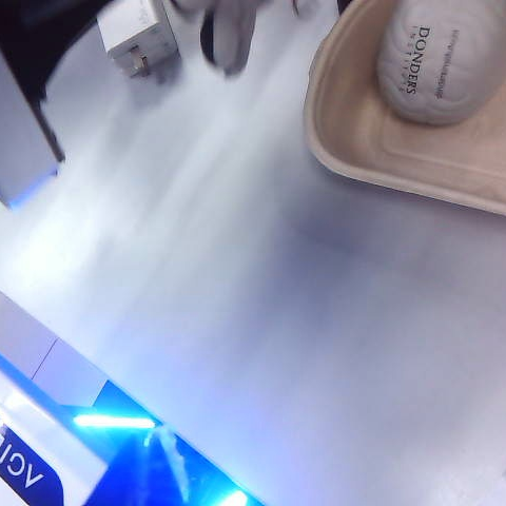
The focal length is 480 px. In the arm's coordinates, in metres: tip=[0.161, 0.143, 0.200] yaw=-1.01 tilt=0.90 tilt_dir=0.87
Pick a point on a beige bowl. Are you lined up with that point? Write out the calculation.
Beige bowl: at (463, 163)
Going straight down, the gripper lands at: (297, 412)
Error right in the image ~ 0.093 m
Error up in the image ~ 0.128 m
Image right, in the arm's axes = (cos(yaw), sin(yaw)) = (cos(-1.01), sin(-1.01)) = (0.532, -0.847)
Image up, in the arm's axes = (-sin(yaw), cos(yaw)) = (0.847, 0.532)
Move = error right * image right + error up * image up = 0.093 * (0.532, -0.847) + 0.128 * (0.847, 0.532) = (0.158, -0.011) m
Goal = tip + move = (0.161, 0.143) + (0.158, -0.011) = (0.319, 0.132) m
Length of the move = sqrt(0.158**2 + (-0.011)**2) = 0.158 m
Lined up (within 0.02 m)? 0.158 >= 0.02, so no
